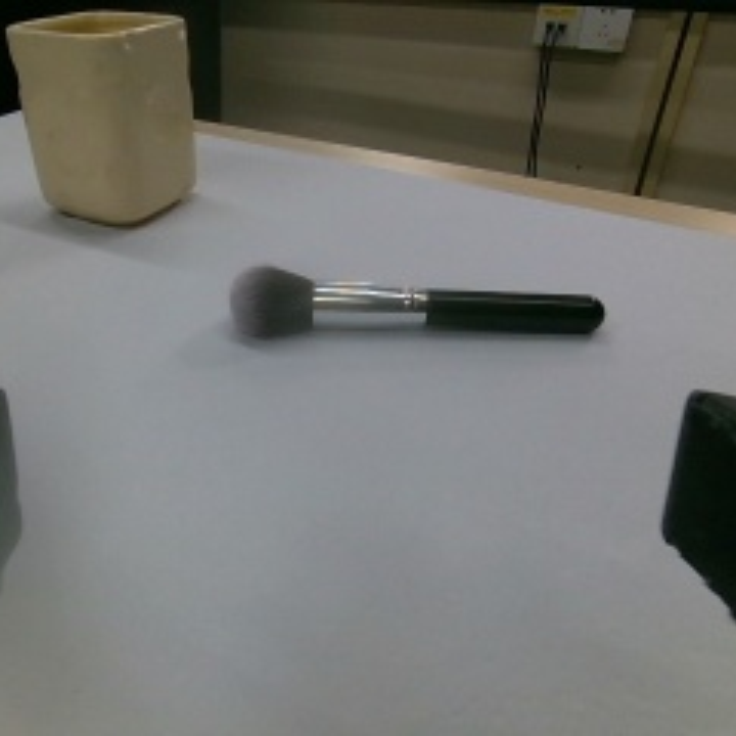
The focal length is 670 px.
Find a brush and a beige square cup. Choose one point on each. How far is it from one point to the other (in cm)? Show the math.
Brush: at (277, 299), depth ≈ 29.1 cm
Beige square cup: at (99, 62), depth ≈ 34.7 cm
Offset in the image plane ≈ 15.9 cm
Depth offset = 34.7 - 29.1 = 5.6 cm
Straight-line distance = sqrt(offset in the image plane^2 + depth offset^2) = sqrt(15.9^2 + 5.6^2) = 16.9 cm
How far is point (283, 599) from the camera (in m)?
0.19
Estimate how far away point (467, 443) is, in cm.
24.0
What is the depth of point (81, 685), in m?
0.17
